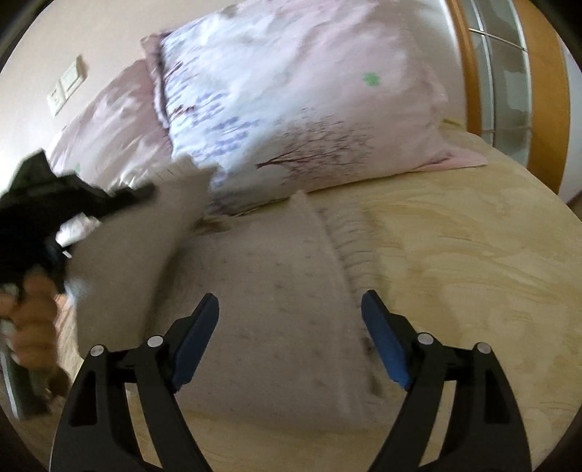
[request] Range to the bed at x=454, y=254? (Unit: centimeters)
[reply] approximately 15.9 cm
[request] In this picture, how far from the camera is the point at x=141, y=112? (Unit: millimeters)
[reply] approximately 267 mm
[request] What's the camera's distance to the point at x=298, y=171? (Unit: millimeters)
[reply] approximately 258 mm
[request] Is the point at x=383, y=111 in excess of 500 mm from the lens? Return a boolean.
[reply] false
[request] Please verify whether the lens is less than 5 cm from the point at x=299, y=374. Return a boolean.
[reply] false
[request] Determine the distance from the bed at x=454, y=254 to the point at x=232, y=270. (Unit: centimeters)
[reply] approximately 20.3 cm
